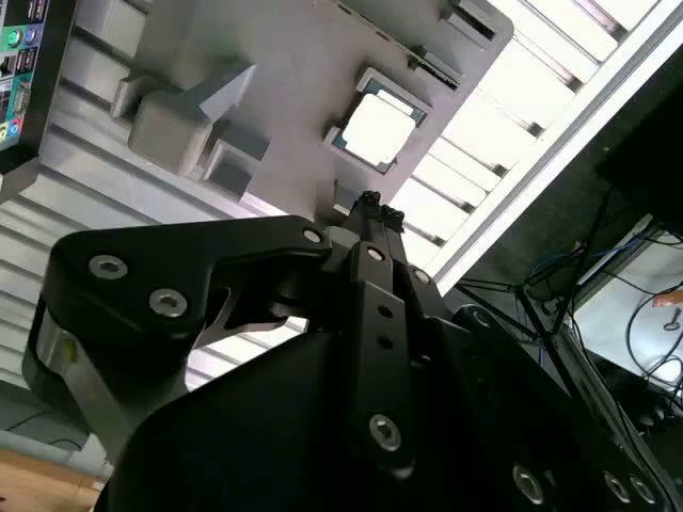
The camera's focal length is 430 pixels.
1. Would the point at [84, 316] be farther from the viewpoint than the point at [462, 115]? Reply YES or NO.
NO
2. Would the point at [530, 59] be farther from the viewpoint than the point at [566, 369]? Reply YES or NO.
NO
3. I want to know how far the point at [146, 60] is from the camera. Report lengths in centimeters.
29.8 cm
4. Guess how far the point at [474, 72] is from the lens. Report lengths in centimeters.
29.6 cm
